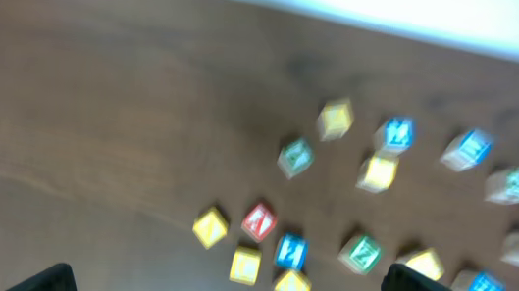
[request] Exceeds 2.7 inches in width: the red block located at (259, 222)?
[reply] no
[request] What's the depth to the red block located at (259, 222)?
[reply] Approximately 14.6 inches.
